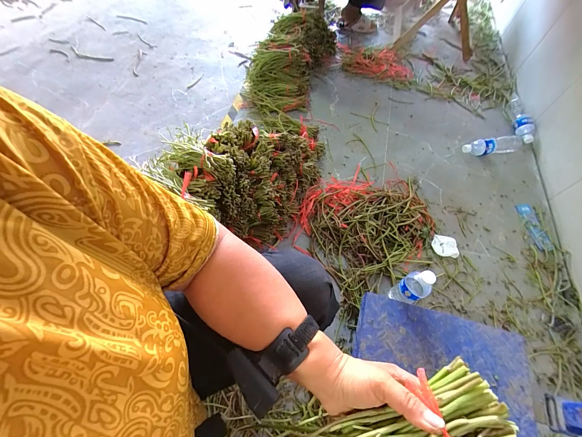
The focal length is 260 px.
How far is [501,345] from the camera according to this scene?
0.656 m

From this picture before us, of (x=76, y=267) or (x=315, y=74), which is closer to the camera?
(x=76, y=267)

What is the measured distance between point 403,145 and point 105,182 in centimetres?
118.4

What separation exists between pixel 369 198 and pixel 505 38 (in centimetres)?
172.4

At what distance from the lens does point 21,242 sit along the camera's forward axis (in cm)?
14.1

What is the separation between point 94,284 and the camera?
0.168 m

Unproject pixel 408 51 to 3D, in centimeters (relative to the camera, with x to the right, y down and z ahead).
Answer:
(73.0, -103.5, 160.9)

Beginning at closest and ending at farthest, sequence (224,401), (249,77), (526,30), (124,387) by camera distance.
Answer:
(124,387), (224,401), (249,77), (526,30)

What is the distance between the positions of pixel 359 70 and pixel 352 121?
443 millimetres

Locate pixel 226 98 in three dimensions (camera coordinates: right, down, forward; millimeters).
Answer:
(-316, -591, 1281)

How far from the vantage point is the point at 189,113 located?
124.2cm

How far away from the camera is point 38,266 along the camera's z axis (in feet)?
0.475

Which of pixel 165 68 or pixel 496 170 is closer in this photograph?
pixel 496 170

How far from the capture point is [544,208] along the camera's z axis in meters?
1.004

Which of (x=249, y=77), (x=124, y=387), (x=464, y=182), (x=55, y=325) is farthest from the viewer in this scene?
(x=249, y=77)

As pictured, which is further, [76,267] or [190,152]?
[190,152]

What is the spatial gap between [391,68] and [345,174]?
0.854 meters

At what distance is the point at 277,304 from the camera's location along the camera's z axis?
0.293 metres

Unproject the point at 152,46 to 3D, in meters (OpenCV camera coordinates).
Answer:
(-0.839, -1.046, 1.575)

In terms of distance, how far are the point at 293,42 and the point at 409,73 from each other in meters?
0.682

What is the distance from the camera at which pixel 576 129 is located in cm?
99.7

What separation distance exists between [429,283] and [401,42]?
1.619 m

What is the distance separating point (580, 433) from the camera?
542mm
